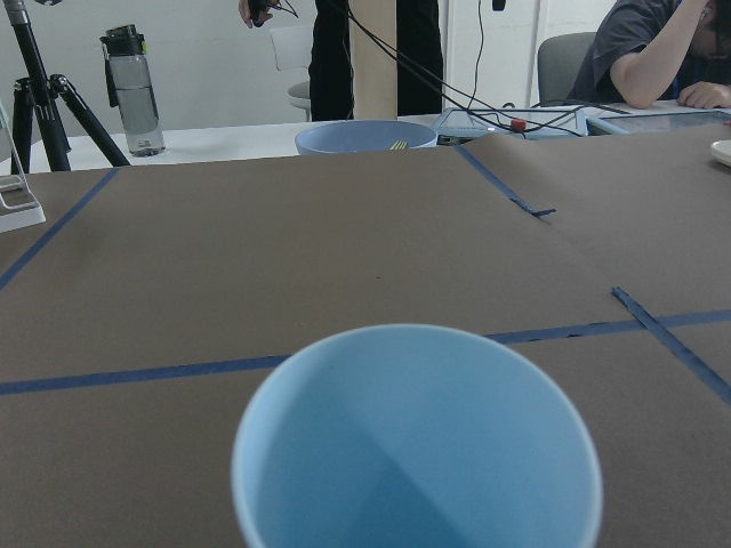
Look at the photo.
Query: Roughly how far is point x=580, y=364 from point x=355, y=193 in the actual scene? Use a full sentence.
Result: The 3D distance between point x=580, y=364 and point x=355, y=193 comes to 11.5 inches.
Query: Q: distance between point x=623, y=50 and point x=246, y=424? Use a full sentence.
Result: The segment joining point x=623, y=50 and point x=246, y=424 has a length of 58.4 inches.
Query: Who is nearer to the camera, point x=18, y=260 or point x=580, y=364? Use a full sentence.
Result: Looking at point x=18, y=260 and point x=580, y=364, what sits nearer the lens is point x=580, y=364.
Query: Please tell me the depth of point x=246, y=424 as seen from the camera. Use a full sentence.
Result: Point x=246, y=424 lies at roughly 5.6 inches from the camera.
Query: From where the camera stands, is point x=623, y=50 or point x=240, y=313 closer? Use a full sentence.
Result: Checking point x=623, y=50 against point x=240, y=313, the one with less depth is point x=240, y=313.
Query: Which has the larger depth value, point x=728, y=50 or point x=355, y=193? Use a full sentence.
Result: Of the pair point x=728, y=50 and point x=355, y=193, the one farther out is point x=728, y=50.
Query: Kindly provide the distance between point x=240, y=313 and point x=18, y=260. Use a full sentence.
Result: Measured in 3D, the distance from point x=240, y=313 to point x=18, y=260 is 8.0 inches.
